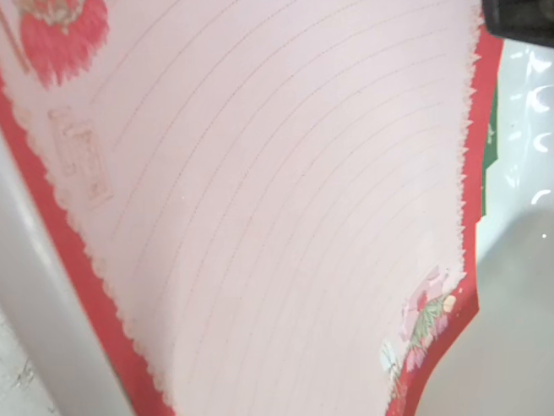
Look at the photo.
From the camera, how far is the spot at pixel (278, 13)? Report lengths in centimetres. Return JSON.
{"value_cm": 13.5}

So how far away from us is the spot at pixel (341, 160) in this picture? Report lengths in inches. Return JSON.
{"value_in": 6.9}

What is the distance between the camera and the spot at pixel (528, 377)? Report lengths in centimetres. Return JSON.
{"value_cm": 25.9}

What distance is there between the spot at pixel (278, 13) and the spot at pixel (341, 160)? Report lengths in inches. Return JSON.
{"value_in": 2.1}

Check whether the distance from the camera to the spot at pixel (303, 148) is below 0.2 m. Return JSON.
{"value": true}

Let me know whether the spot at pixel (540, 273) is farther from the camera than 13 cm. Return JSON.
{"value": true}

